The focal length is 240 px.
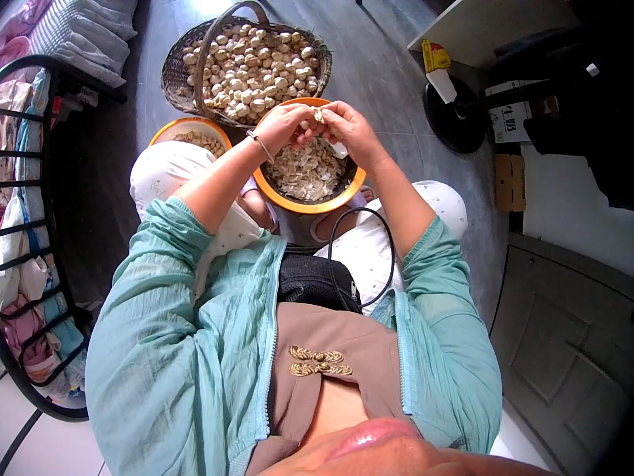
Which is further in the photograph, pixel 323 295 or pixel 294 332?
pixel 323 295

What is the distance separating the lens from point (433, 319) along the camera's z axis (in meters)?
0.28

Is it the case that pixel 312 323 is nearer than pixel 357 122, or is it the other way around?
pixel 312 323

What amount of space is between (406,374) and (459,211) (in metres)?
0.32

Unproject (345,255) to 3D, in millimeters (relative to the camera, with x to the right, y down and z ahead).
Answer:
(56, 35, 472)

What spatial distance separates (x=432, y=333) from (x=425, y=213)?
195 millimetres

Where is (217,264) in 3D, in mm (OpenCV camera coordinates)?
(-162, 43, 376)

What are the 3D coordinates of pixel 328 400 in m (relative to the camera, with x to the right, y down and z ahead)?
(0.014, 0.150, 0.190)

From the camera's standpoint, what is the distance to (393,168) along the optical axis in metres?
0.36

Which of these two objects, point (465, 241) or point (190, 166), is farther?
point (465, 241)

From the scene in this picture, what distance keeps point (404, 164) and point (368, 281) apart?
1.937 ft

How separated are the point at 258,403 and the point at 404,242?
323 mm

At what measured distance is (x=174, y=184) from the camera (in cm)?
32.7

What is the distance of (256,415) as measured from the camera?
129 millimetres

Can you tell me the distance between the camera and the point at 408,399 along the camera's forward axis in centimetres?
17.8

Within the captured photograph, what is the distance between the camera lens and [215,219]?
34.1cm

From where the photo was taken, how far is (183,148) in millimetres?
354

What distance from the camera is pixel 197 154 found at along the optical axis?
0.37 meters

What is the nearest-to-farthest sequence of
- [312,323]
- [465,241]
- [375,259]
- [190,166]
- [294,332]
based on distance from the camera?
[294,332] → [312,323] → [190,166] → [375,259] → [465,241]

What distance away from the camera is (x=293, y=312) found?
282 mm

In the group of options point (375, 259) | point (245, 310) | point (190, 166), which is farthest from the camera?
point (375, 259)

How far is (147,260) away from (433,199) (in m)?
0.46

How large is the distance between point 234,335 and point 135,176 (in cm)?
31.9
